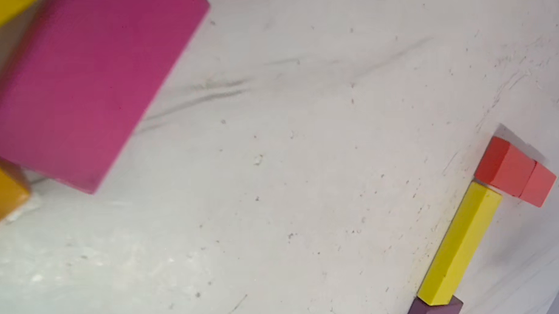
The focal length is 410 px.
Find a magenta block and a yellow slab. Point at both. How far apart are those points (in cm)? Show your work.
Magenta block: at (121, 16), depth ≈ 10.0 cm
Yellow slab: at (477, 205), depth ≈ 28.5 cm
Offset across the image ≈ 15.5 cm
Depth offset = 28.5 − 10.0 = 18.5 cm
Distance = √(offset across the image² + depth offset²) = √(15.5² + 18.5²) = 24.1 cm
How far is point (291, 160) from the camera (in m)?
0.172
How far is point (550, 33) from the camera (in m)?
0.272
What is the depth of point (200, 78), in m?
0.133
